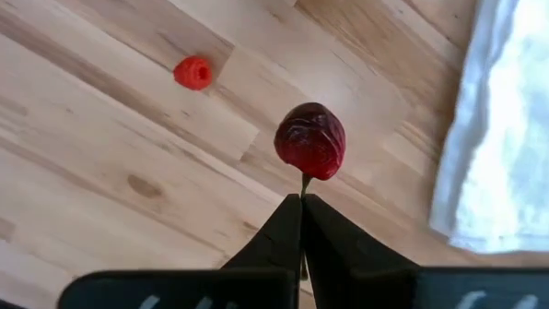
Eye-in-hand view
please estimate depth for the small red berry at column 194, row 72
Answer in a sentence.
Its depth is about 204 mm.

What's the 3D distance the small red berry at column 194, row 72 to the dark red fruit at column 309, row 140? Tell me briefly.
131 mm or so.

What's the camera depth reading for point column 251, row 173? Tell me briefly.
Maybe 263 mm.

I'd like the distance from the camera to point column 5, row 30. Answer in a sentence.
It's about 214 mm away.

